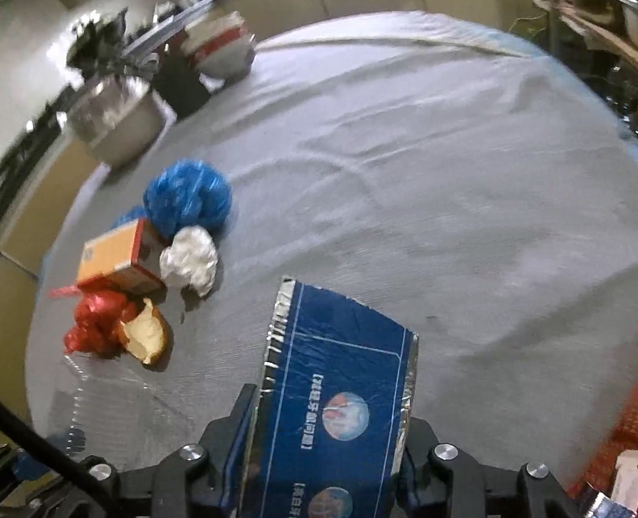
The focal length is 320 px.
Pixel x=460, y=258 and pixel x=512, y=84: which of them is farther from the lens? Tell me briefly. Pixel x=512, y=84 is further.
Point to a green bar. No green bar in view, so I can't say.
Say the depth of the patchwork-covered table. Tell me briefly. I'd need a view that shows the patchwork-covered table, and this one doesn't.
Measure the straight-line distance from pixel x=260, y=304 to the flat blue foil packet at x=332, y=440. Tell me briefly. Straight line: 13.0cm.
